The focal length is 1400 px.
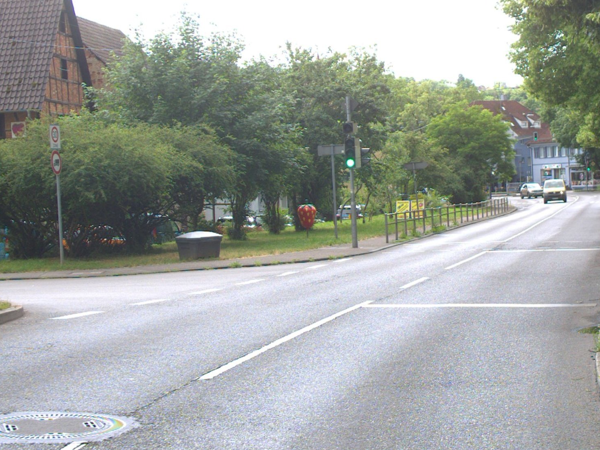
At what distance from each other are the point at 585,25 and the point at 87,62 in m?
46.6

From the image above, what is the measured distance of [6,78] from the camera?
57.5m

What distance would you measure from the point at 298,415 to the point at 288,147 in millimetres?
34675

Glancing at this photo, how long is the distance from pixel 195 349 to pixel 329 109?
1606 inches

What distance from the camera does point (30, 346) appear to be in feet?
48.7

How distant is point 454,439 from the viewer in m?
8.94

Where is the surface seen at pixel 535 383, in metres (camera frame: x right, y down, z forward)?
(1.98, 1.32, 11.73)

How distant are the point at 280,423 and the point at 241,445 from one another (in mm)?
866

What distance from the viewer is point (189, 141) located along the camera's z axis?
40384mm

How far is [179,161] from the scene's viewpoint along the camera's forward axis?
35.5 meters

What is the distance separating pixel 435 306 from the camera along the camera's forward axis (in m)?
20.7

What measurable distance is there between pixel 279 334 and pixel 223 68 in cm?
2880

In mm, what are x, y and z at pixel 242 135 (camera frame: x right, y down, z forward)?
(-1819, -2783, 44005)

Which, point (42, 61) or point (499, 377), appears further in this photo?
point (42, 61)

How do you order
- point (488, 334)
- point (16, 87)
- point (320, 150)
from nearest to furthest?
point (488, 334) → point (320, 150) → point (16, 87)

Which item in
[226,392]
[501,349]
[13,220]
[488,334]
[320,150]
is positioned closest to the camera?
[226,392]

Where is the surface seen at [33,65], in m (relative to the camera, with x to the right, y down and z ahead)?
(-11.03, -6.54, 57.83)

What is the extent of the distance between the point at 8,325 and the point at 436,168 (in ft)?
184

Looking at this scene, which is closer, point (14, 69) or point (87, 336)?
point (87, 336)

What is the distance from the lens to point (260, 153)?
43.5m

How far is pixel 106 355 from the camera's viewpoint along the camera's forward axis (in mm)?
13759

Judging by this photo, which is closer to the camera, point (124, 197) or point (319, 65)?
point (124, 197)

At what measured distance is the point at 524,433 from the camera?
919cm
